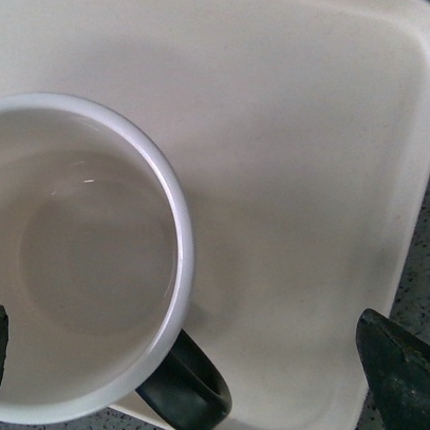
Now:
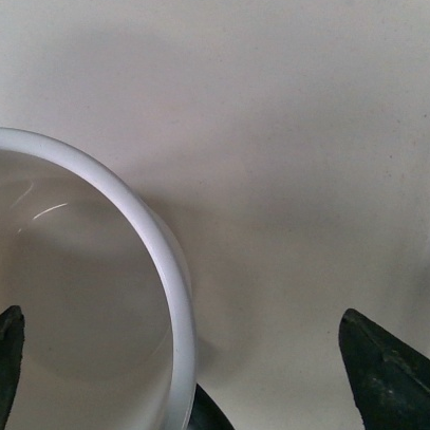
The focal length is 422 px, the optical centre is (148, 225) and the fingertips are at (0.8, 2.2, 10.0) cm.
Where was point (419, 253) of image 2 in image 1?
[378, 236]
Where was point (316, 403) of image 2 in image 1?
[289, 362]
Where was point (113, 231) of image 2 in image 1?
[123, 204]
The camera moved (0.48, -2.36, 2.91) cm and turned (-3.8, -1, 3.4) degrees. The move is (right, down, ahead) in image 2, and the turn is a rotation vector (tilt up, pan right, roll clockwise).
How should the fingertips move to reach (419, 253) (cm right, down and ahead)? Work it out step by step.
Match in image 1: (378, 236)
Lens distortion: small
Corrected for the turn = (378, 236) rotated by (3.8, 1, -3.4) degrees = (387, 194)
Shift in y = 194 − 253 = -59 px
Pixels from centre = 194 − 225 = -31 px
Depth = (focal length × move down − pixels from centre × move ahead) ÷ shift = (422 × (-2.36) − (-31) × 2.91) ÷ (-59) = (-995.92 − (-90.21)) ÷ (-59) = -905.71 ÷ (-59) = 15.4 cm
Right of the camera = (x − centre x) × depth ÷ focal length = (419 − 148) × 15.4 ÷ 422 = 9.9 cm
Down from the camera = (y − centre y) × depth ÷ focal length = (253 − 225) × 15.4 ÷ 422 = 1.0 cm
Offset = (right, down, depth) − fingertips = (9.9, 1.0, 15.4) − (0.8, 2.2, 10.0) = (9.1, -1.2, 5.4) cm
Between the fingers? no
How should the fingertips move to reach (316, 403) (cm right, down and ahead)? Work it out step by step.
Match in image 1: (289, 362)
Lens distortion: small
Corrected for the turn = (289, 362) rotated by (3.8, 1, -3.4) degrees = (302, 324)
Shift in y = 324 − 403 = -79 px
Pixels from centre = 324 − 225 = 99 px
Depth = (focal length × move down − pixels from centre × move ahead) ÷ shift = (422 × (-2.36) − 99 × 2.91) ÷ (-79) = (-995.92 − 288.09) ÷ (-79) = -1284.01 ÷ (-79) = 16.3 cm
Right of the camera = (x − centre x) × depth ÷ focal length = (316 − 148) × 16.3 ÷ 422 = 6.5 cm
Down from the camera = (y − centre y) × depth ÷ focal length = (403 − 225) × 16.3 ÷ 422 = 6.9 cm
Offset = (right, down, depth) − fingertips = (6.5, 6.9, 16.3) − (0.8, 2.2, 10.0) = (5.7, 4.7, 6.3) cm
Between the fingers? no
